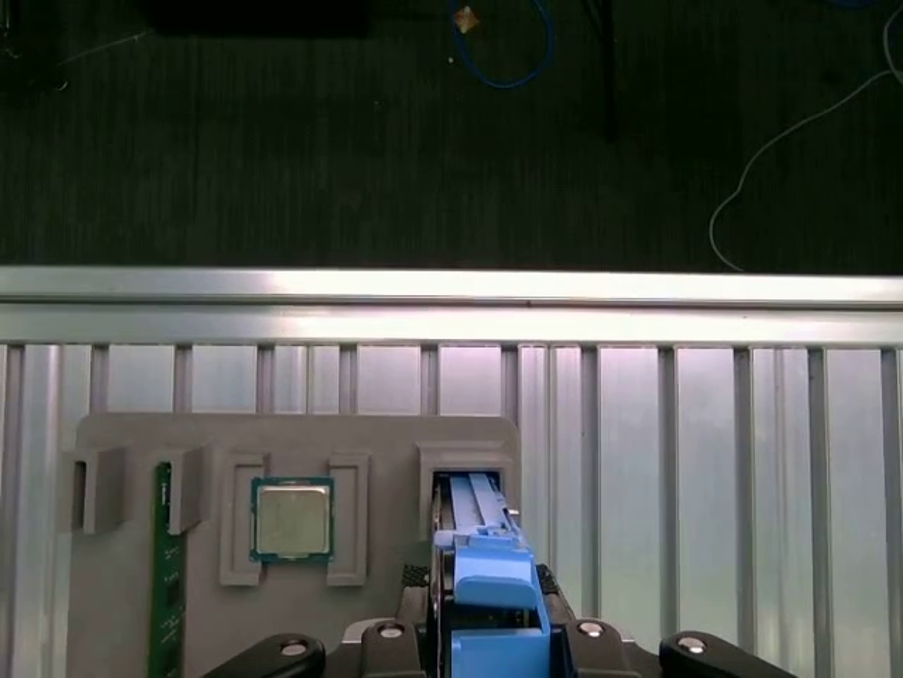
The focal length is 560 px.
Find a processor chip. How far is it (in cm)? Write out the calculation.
Pixel: (289, 507)
Edge pixels: (292, 478), (292, 560)
Span in the image = 560 - 478 = 82 px
Real span: about 3.6 cm
Depth = focal length * real span / span in the image = 560 * 3.6 / 82 = 24.6 cm
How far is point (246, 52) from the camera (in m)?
1.088
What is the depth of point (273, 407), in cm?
26.5
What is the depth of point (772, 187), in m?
1.135
